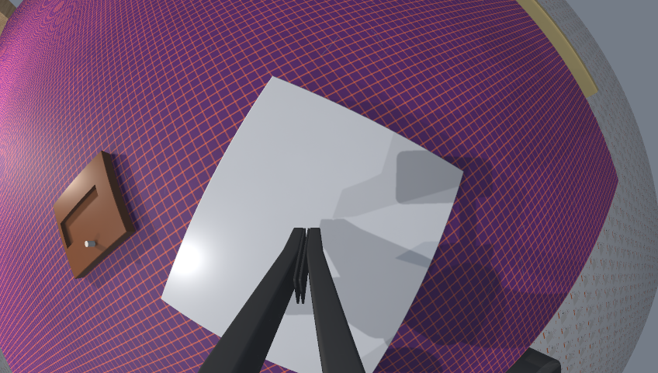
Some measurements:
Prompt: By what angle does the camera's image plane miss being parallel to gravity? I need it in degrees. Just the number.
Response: 80

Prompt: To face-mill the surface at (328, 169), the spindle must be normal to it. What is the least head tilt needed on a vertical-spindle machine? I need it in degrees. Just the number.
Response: 0

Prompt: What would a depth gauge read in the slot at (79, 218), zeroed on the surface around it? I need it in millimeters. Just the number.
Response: 6

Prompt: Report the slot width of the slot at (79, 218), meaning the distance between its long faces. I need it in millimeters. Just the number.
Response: 27

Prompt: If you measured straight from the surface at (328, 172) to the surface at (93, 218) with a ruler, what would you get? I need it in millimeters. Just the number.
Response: 210

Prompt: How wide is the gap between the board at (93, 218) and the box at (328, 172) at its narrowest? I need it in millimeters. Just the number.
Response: 59

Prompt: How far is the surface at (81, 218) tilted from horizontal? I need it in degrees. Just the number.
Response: 0

